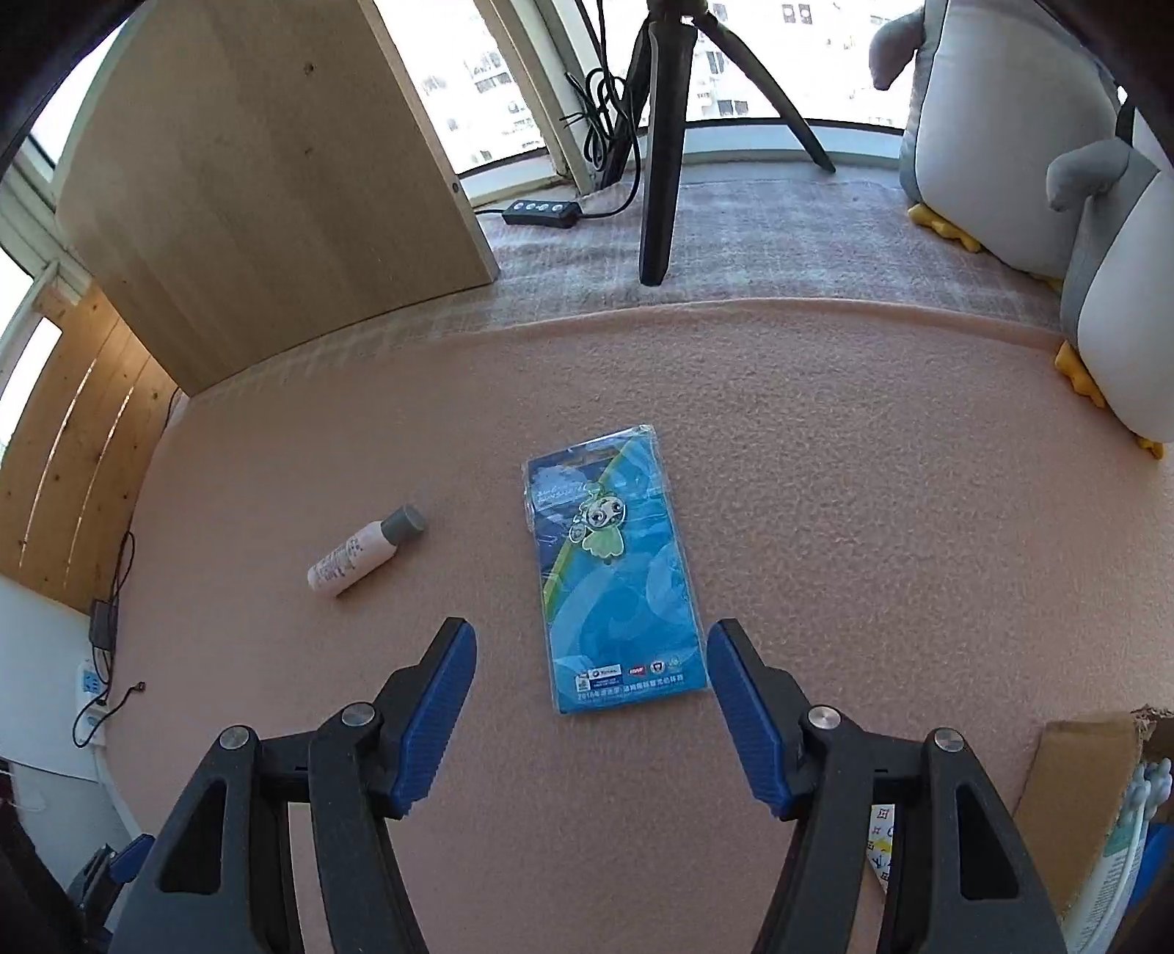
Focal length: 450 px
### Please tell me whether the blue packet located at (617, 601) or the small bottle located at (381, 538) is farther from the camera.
The small bottle, it's more distant.

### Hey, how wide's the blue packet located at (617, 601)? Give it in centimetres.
About 5.5 centimetres across.

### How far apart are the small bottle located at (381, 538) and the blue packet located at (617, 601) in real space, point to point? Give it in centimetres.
Roughly 11.7 centimetres in a straight line.

